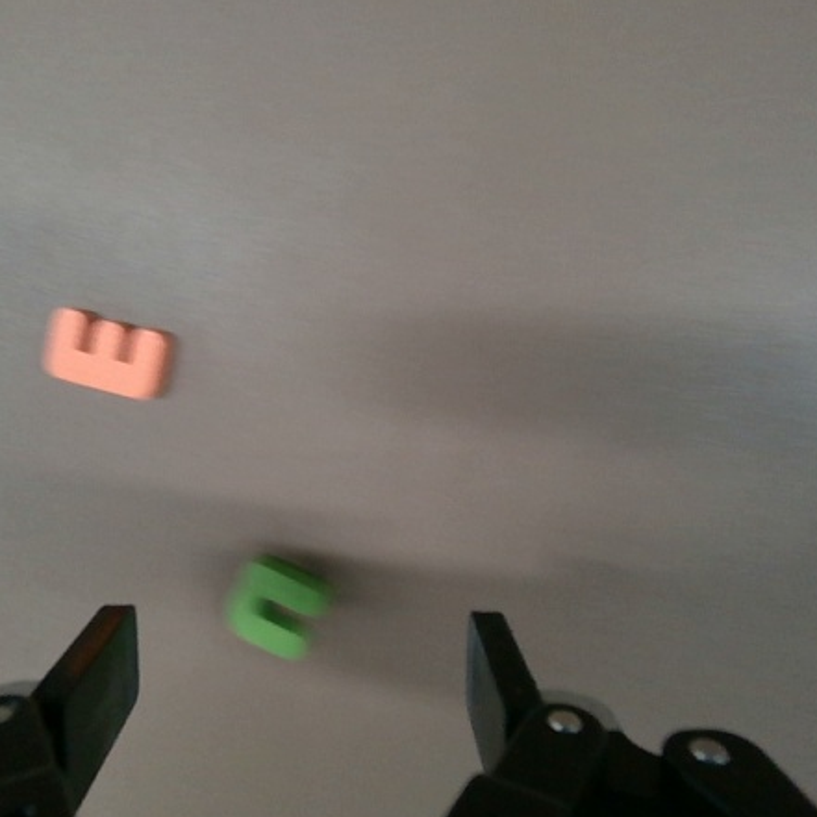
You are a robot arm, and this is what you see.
distance gripper fingertips→the green C-like letter at (275,604)? Roughly is fine. -> 0.05 m
